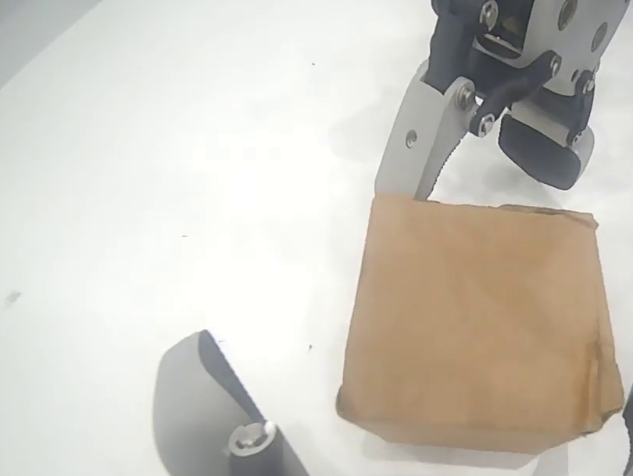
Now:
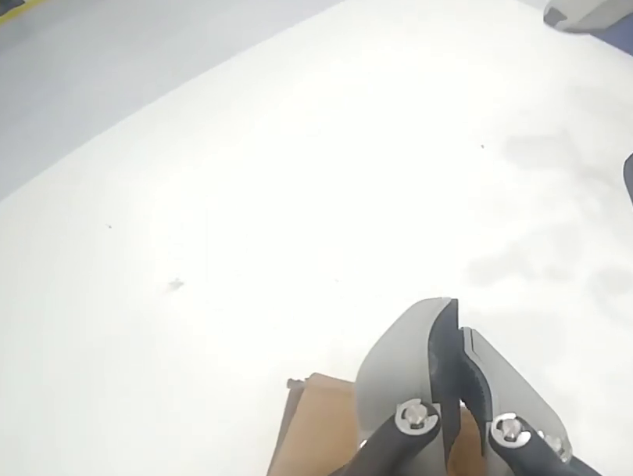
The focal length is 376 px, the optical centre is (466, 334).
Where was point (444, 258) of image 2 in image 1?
[298, 179]
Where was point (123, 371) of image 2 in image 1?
out of view
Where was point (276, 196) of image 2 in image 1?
[99, 174]
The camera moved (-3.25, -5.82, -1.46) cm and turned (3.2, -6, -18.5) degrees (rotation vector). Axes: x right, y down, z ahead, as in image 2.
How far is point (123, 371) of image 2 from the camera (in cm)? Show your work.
Same point in image 1: out of view, so can't triangulate
Estimated depth ≈ 21.8 cm
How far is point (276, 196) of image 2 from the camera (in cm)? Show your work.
Same point in image 1: (99, 174)
Lens distortion: too large to triangulate
Estimated depth ≈ 27.9 cm
